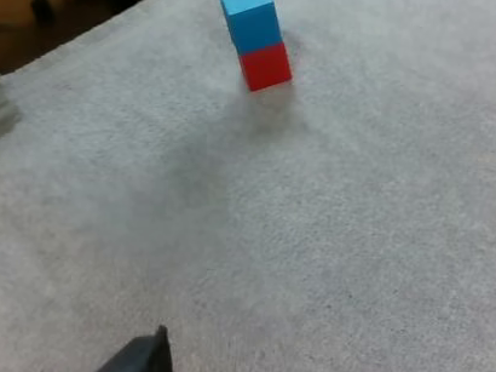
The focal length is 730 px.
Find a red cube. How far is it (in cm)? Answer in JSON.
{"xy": [264, 66], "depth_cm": 62.8}
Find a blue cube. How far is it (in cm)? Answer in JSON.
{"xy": [248, 4], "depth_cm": 59.2}
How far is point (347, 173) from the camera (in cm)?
56.0
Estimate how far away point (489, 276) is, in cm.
48.0
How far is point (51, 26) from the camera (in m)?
2.100
